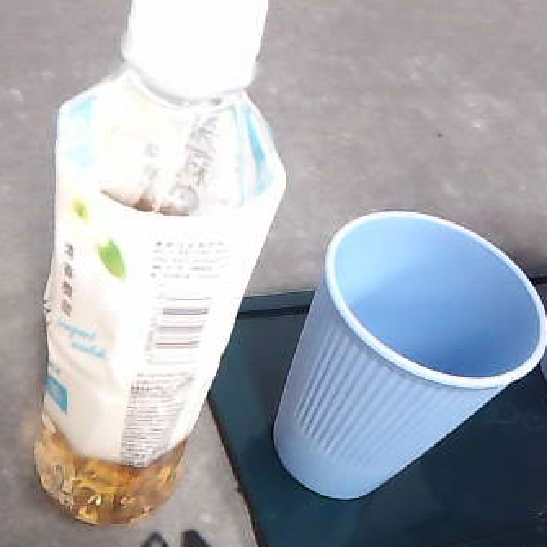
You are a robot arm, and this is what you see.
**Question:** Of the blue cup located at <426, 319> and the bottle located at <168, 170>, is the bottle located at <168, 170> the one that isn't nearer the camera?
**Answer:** no

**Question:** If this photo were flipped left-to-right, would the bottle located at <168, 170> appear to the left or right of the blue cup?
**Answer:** right

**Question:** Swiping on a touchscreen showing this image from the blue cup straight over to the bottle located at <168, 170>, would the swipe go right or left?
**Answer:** left

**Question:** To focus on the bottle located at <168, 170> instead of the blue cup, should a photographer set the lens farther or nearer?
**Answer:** nearer

